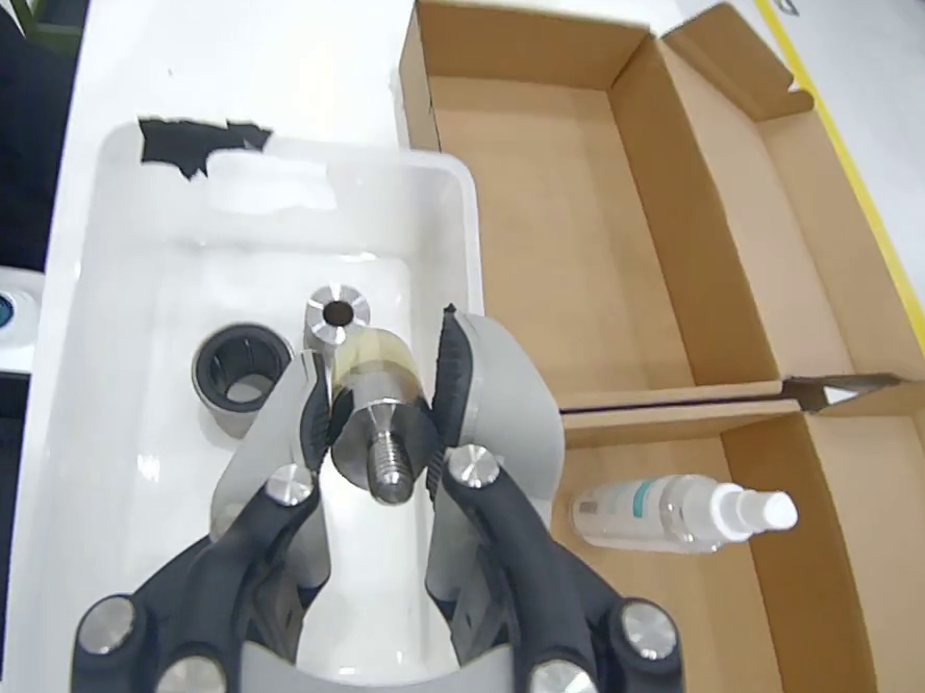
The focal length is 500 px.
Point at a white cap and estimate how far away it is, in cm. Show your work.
Pixel: (747, 510)
Edges: (722, 515), (794, 505)
Size in pixels = √((794 - 722)² + (515 - 505)²) = 73 px
Actual size ≈ 2.9 cm
Depth = focal length · actual size / size in pixels = 500 · 2.9 / 73 = 19.9 cm
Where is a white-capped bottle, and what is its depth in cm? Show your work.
Pixel: (692, 513)
Edges: (684, 475), (684, 552)
Size in pixels = 552 - 475 = 77 px
Actual size ≈ 3.8 cm
Depth = focal length · actual size / size in pixels = 500 · 3.8 / 77 = 24.7 cm
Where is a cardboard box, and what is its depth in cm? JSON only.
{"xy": [673, 224], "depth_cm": 39.8}
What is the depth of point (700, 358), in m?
0.375
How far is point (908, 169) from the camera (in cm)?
158.7
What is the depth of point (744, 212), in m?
0.378
